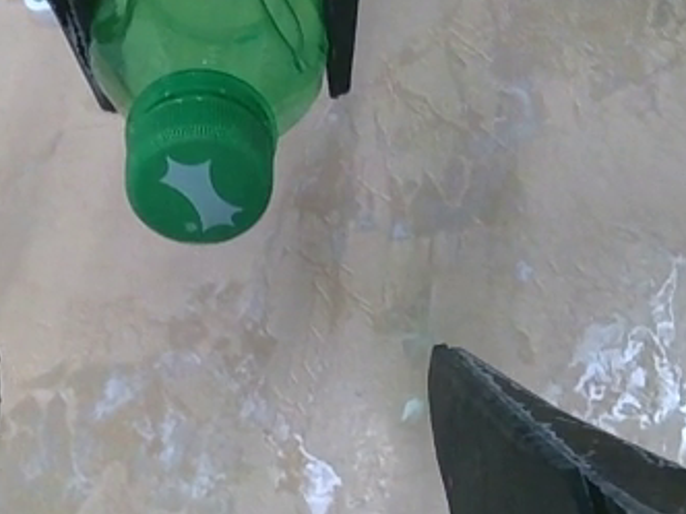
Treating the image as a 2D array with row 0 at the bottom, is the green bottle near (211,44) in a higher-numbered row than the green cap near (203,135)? Yes.
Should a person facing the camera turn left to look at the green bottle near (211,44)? No.
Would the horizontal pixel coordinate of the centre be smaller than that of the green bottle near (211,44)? No.
